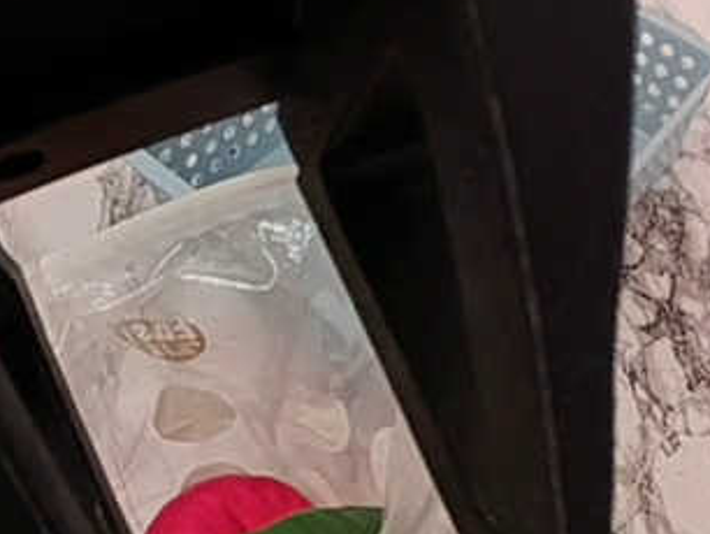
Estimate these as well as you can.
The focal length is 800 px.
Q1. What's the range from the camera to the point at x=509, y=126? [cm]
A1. 5 centimetres

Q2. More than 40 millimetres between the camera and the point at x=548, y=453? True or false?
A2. true

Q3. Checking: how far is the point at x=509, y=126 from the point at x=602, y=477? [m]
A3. 0.03 metres

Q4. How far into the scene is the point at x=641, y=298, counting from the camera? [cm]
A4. 43 centimetres

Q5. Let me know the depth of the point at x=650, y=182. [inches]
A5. 18 inches

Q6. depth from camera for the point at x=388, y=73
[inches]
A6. 3 inches

